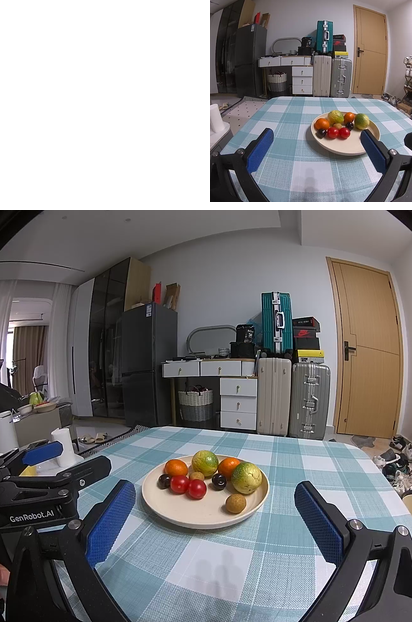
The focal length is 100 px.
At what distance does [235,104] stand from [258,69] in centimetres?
86.8

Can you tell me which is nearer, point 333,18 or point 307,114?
point 307,114

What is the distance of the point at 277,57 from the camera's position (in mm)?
1734

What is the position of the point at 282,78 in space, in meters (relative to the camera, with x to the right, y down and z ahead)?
(-0.549, -0.428, 1.928)

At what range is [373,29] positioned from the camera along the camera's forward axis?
6.232ft

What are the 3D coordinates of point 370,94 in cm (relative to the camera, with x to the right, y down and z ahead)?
(159.8, -16.1, 248.8)

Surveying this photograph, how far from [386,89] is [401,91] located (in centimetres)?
64.3

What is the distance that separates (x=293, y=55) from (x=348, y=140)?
2.031 metres

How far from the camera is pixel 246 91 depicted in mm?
1919

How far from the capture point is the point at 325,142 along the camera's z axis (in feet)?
0.908

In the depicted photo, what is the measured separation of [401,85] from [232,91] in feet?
13.714

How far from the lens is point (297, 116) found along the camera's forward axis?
0.428 meters

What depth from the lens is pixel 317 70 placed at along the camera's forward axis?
185.2 cm

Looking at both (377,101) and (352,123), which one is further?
(377,101)

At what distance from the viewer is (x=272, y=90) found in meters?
1.963

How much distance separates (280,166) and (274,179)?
4.0cm

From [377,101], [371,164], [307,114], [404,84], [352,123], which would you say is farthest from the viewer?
[404,84]

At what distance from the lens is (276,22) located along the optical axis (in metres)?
1.845

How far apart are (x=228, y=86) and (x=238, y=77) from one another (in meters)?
0.603

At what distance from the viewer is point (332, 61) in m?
1.797

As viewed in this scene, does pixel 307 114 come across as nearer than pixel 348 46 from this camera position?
Yes

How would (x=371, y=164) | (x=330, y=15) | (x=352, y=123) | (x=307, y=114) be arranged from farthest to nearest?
(x=330, y=15), (x=307, y=114), (x=352, y=123), (x=371, y=164)

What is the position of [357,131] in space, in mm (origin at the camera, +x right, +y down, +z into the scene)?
(154, 105, 317)
